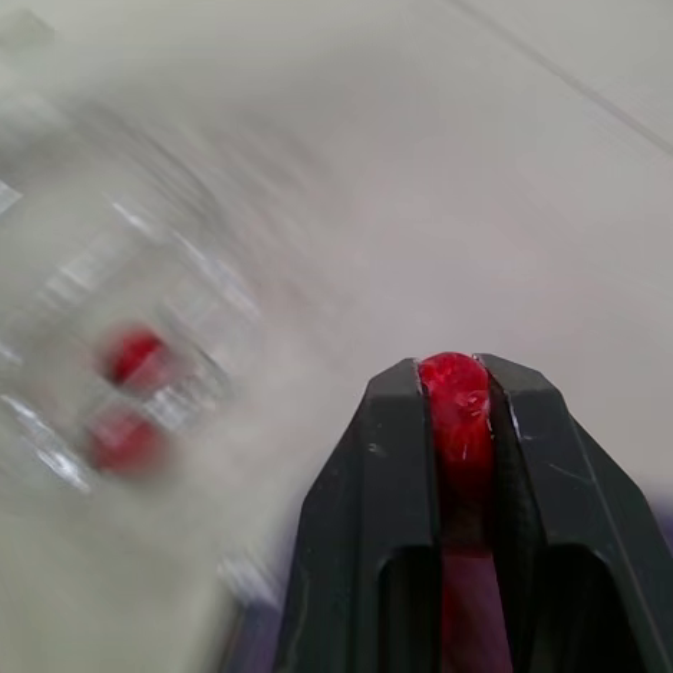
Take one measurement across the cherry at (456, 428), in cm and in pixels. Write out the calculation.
True span ≈ 2.1 cm
Opposite edges: (454, 353), (459, 496)
Span in the image = sqrt((459 - 454)^2 + (496 - 353)^2) = 143 px
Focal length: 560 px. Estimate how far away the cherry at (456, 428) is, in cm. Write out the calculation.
Depth = focal length * true span / span in the image = 560 * 2.1 / 143 = 8.2 cm
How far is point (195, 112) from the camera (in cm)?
35.2
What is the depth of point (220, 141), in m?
0.337
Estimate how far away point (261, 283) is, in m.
0.288
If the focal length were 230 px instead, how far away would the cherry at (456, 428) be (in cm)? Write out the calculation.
Depth = focal length * true span / span in the image = 230 * 2.1 / 143 = 3.4 cm
